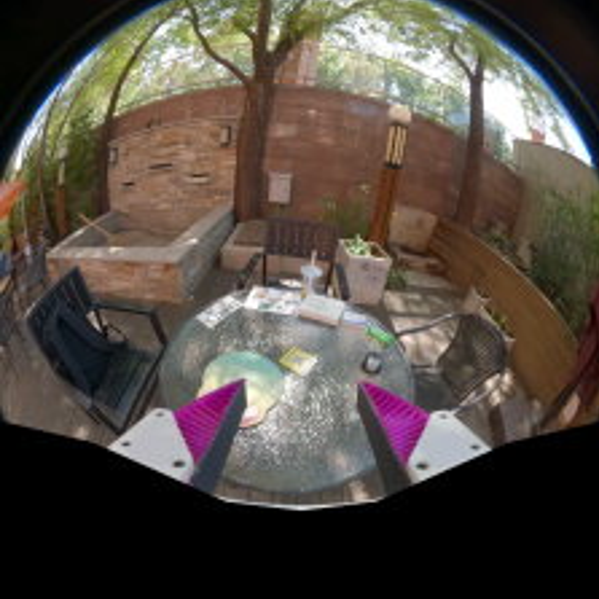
I'd like the distance from the camera to the spot at <457, 157>. (in metres) Leave out the unit.
Answer: 2.80
Please report the distance between the lens and the spot at <310, 291>. (in metres) Leave out the unit.
Answer: 0.96
Give the depth of the spot at <232, 259> relative to the camera. (in metres) Leave out the unit.
Answer: 2.53
is the spot at <382, 197> more distant from the lens than the spot at <296, 108>
(Y/N)
Answer: N
Quick one: depth of the spot at <398, 307>? (in metres) Leave out the unit.
Answer: 2.33
Tell me the distance between the camera and the spot at <192, 127>. (in metres) Leave out the unit.
Answer: 2.47
Give an estimate of the distance between the spot at <310, 291> and the spot at <296, 108>. (in metres) Leave out the unit.
Answer: 3.24
